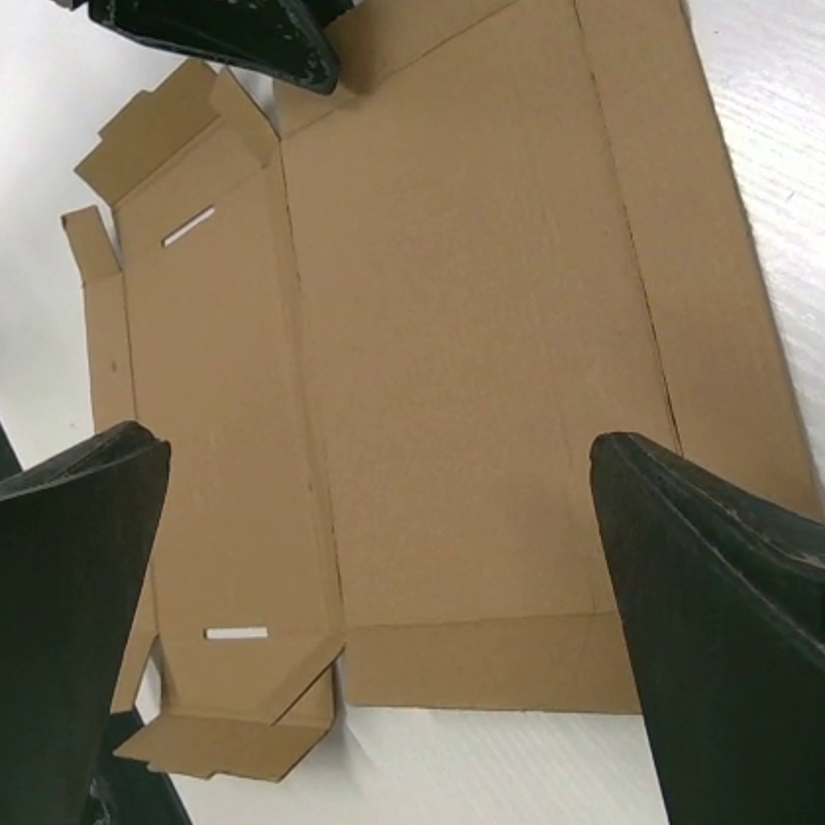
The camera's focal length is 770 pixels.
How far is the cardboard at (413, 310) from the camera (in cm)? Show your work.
Actual size ≈ 26.0 cm
Endpoints: (357, 9), (487, 708)
Size in the image = √((487 − 357)² + (708 − 9)²) = 711 px
Depth = focal length × actual size / size in the image = 770 × 26.0 / 711 = 28.2 cm
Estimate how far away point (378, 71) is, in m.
0.30
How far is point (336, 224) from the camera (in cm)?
31.0
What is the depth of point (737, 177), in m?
0.20
